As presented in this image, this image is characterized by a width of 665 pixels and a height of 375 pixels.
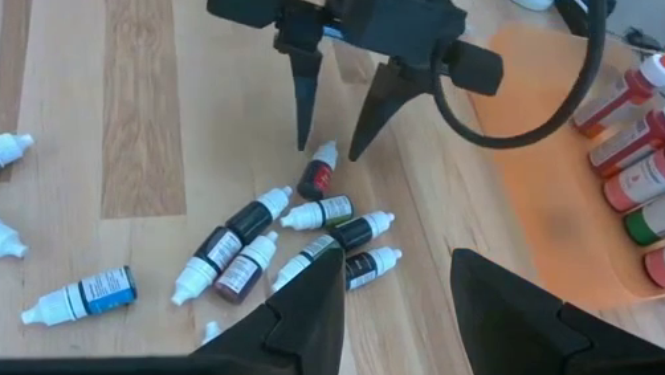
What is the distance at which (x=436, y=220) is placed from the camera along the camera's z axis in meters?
0.328

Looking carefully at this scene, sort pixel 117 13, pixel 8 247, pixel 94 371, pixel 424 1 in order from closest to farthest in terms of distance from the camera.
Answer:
pixel 94 371
pixel 424 1
pixel 8 247
pixel 117 13

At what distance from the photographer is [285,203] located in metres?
0.281

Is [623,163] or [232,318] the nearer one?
[232,318]

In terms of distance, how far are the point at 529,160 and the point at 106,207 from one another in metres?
0.349

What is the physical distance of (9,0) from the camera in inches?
11.94

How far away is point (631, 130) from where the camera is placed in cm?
38.5

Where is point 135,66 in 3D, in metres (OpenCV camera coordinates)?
(-0.138, -0.085, 0.310)

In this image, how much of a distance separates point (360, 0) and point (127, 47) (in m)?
0.193

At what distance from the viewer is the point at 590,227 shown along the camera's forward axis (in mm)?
380

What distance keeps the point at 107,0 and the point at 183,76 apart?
0.277 feet

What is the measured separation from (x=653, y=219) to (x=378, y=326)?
11.18 inches

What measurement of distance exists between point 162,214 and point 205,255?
0.045 meters

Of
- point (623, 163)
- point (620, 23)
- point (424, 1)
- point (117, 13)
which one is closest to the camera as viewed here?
point (424, 1)

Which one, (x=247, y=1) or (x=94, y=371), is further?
(x=247, y=1)

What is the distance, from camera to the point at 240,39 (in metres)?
0.354

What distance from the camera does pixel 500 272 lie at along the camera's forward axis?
0.087m

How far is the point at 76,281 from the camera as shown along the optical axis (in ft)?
0.763

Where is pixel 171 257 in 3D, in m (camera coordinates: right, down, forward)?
(-0.093, 0.041, 0.254)

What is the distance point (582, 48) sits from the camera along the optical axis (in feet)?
1.377

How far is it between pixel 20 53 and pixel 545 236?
0.409 meters

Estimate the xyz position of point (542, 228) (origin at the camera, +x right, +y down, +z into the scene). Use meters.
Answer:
(0.181, 0.035, 0.360)

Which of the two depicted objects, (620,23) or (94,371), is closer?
(94,371)
